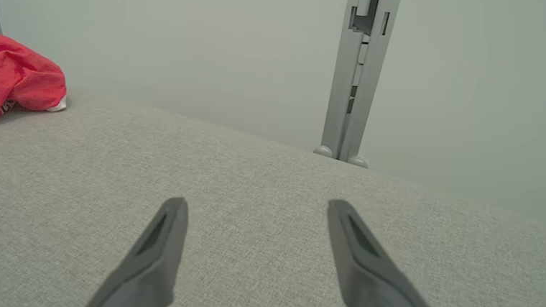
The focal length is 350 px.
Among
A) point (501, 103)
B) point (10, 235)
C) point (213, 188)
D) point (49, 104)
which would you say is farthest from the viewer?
point (501, 103)

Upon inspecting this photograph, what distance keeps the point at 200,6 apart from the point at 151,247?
71.8 centimetres

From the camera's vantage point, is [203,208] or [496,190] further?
[496,190]

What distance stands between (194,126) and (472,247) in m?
0.342

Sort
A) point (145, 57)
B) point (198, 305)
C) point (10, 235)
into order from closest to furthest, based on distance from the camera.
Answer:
point (198, 305) → point (10, 235) → point (145, 57)

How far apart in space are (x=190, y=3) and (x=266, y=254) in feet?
2.053

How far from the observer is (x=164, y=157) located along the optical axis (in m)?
0.367

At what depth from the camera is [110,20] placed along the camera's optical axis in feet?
2.695

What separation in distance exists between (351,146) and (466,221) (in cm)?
39.4

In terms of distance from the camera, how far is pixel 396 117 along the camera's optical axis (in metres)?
0.661

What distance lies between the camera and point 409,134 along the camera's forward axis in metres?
0.664

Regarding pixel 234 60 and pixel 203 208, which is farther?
pixel 234 60

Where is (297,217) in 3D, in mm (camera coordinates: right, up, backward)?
(21, -54, -299)

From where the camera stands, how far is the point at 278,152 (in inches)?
16.75

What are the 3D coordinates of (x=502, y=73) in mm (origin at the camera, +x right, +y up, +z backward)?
(348, 120, -572)

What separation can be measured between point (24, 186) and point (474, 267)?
0.381 meters

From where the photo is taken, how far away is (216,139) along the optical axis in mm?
434

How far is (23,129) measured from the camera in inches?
15.66

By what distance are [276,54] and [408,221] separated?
47.1 cm

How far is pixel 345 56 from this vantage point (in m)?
0.658

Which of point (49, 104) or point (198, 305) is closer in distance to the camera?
point (198, 305)

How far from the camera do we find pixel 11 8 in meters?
0.936

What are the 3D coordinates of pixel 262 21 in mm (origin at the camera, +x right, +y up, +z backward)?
(-20, 247, -684)
